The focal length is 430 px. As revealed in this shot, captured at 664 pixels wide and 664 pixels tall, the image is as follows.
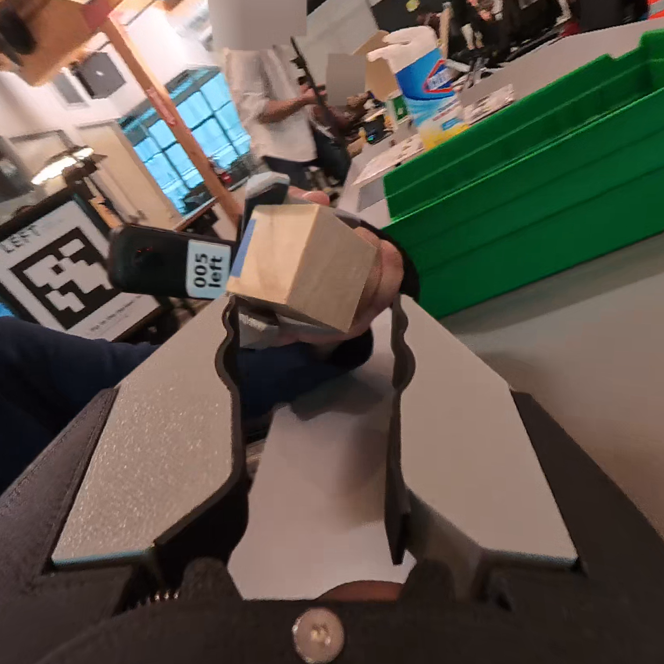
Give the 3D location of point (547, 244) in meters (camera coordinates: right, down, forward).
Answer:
(0.166, -0.068, 0.346)

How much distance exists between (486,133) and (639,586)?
511 mm

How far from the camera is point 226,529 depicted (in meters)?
0.07

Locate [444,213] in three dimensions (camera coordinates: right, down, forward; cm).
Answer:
(8.4, -9.0, 33.5)

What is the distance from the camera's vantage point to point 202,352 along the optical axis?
102 millimetres

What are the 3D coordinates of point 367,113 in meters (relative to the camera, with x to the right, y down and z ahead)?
(0.232, -1.516, 3.043)

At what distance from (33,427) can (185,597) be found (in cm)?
41.6

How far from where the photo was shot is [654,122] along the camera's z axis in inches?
11.43

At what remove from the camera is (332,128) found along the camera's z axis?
265.8cm

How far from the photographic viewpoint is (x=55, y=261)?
82.5 cm

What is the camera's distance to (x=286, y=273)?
158 mm

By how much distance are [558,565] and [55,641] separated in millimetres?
67

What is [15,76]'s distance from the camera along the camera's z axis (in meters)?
4.48

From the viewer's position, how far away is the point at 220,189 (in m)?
4.87

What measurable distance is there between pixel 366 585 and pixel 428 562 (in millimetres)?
182

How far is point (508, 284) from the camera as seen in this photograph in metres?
0.37
